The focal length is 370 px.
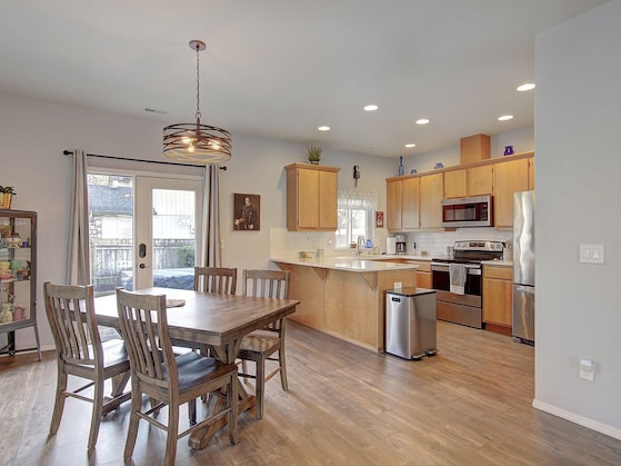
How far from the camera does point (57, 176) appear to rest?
3.94 metres

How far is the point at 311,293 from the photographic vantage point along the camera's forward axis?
5.02m

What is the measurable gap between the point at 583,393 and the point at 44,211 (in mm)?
5024

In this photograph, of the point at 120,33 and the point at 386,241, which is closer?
the point at 120,33

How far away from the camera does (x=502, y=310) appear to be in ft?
15.4

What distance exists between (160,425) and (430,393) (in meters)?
2.05

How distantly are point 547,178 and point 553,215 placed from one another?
26 cm

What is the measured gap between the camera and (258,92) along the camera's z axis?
12.1 feet

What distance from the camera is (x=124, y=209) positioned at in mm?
4379

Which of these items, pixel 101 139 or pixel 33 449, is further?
pixel 101 139

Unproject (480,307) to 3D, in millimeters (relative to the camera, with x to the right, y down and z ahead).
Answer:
(2214, 975, 4937)

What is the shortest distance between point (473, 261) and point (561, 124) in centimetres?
273

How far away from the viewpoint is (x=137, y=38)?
2.63m

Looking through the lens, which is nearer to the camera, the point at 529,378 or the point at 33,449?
the point at 33,449

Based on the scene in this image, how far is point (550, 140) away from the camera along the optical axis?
266 cm

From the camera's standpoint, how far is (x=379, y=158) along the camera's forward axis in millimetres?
6739

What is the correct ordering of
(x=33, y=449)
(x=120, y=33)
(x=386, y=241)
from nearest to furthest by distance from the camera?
1. (x=33, y=449)
2. (x=120, y=33)
3. (x=386, y=241)

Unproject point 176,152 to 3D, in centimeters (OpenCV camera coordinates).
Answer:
(-103, -61, 277)

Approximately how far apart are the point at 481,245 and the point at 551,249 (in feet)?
9.56

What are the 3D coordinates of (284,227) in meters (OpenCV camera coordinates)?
(-0.40, -0.08, 5.63)

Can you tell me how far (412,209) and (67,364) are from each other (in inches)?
211

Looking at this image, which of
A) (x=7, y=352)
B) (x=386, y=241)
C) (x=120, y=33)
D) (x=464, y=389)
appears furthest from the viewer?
(x=386, y=241)

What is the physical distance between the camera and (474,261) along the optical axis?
5.03 meters
